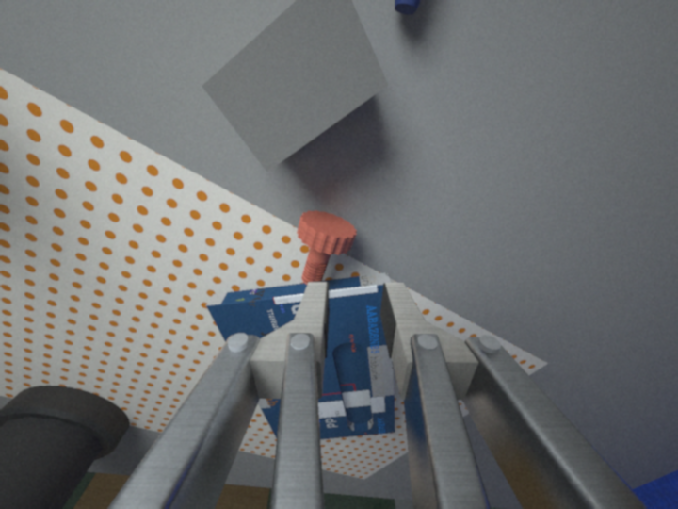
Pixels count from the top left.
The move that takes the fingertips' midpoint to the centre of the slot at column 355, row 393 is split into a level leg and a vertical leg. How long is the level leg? 139 millimeters
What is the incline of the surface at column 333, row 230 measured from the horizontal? 90°
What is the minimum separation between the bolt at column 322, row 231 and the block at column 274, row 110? 25 millimeters
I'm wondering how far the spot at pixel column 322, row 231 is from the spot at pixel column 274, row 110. 50 millimeters
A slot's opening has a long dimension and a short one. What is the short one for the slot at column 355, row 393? 23 millimeters
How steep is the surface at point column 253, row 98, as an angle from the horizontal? 0°
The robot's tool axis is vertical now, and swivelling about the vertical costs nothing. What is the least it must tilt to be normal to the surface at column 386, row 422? 0°
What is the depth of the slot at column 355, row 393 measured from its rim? 6 millimeters
